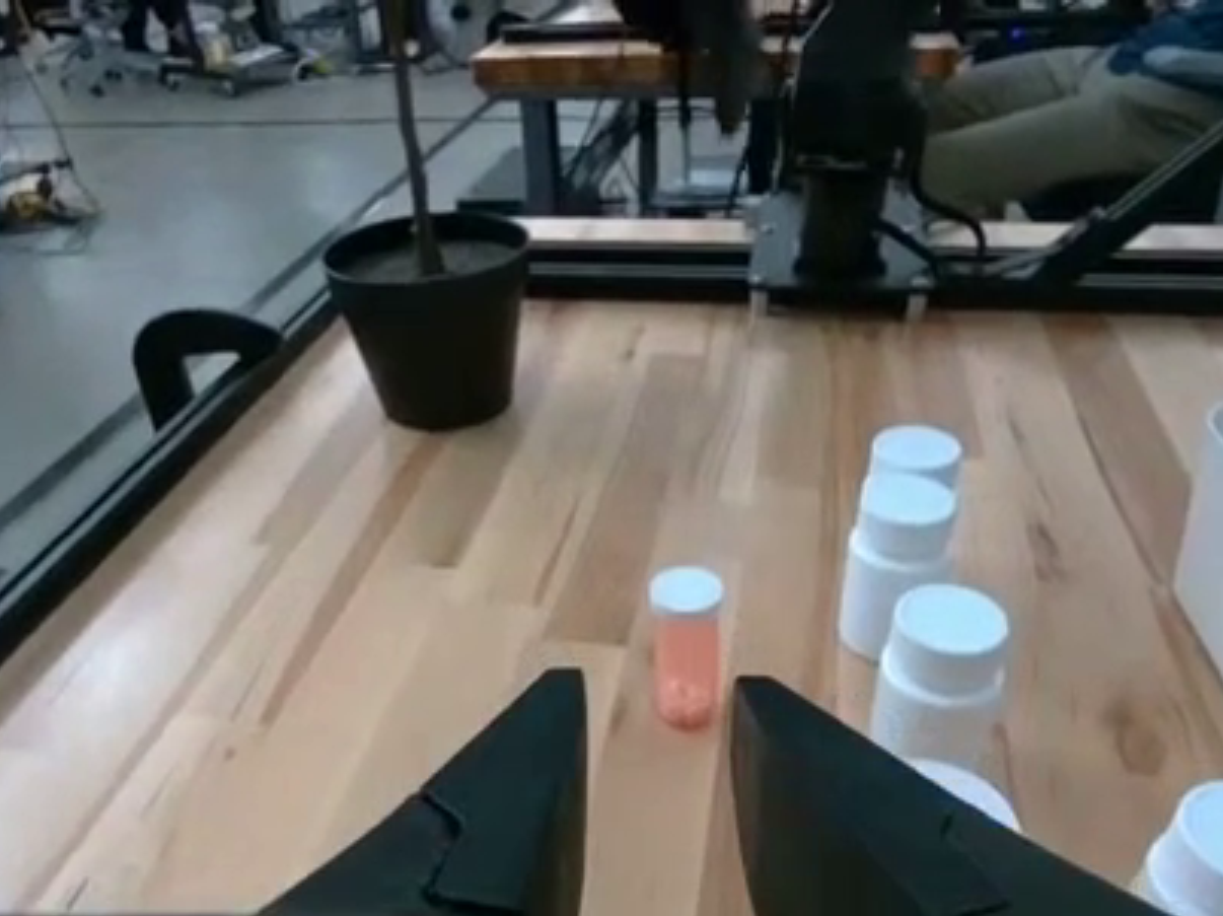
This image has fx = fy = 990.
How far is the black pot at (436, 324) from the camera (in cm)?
55.3
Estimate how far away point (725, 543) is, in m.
0.48
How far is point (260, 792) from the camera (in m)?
0.37
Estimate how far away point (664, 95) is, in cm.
160.7
